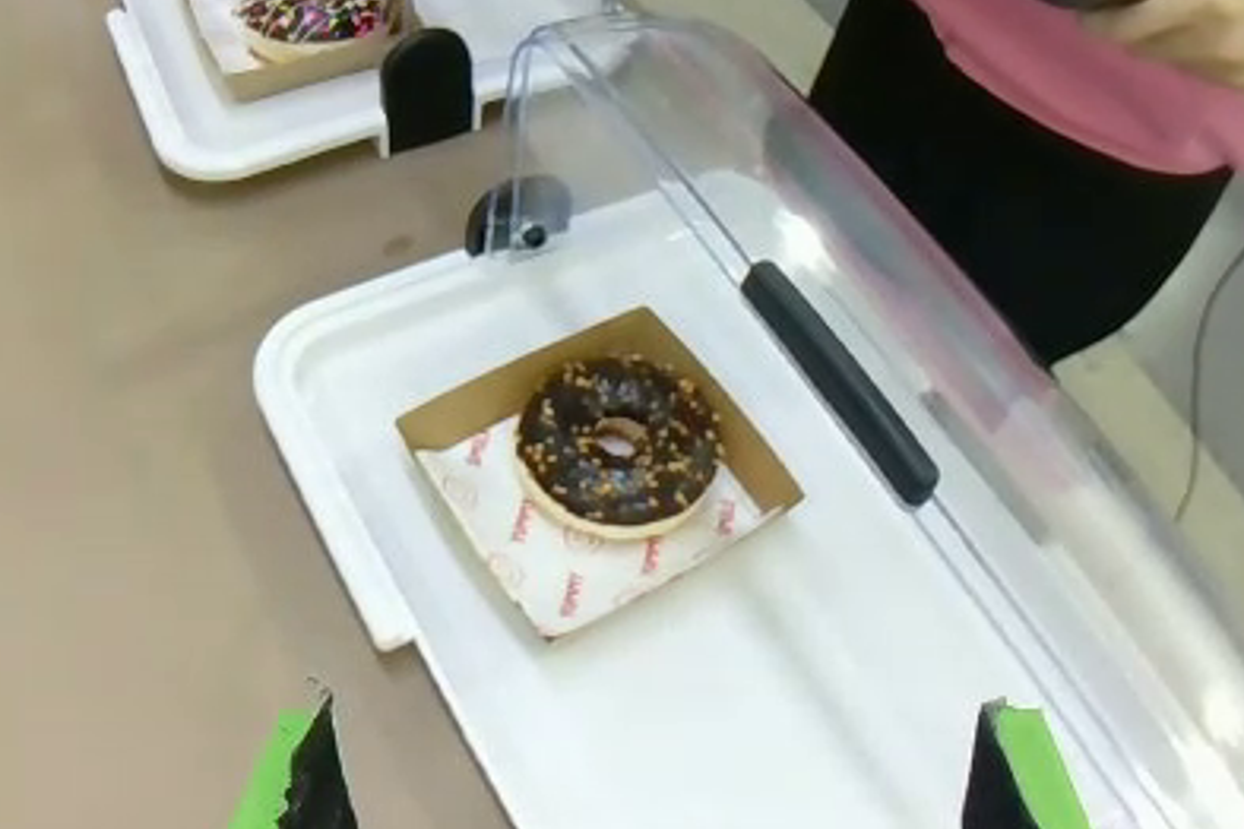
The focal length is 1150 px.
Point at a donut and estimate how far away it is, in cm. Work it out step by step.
Pixel: (615, 438)
Edge pixels: (530, 402), (706, 490)
Size in pixels = √((706 − 530)² + (490 − 402)²) = 197 px
True size ≈ 9.0 cm
Depth = focal length × true size / size in pixels = 1150 × 9.0 / 197 = 52.5 cm
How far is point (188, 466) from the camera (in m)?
0.52
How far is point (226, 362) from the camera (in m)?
0.55
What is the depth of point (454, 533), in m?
0.51
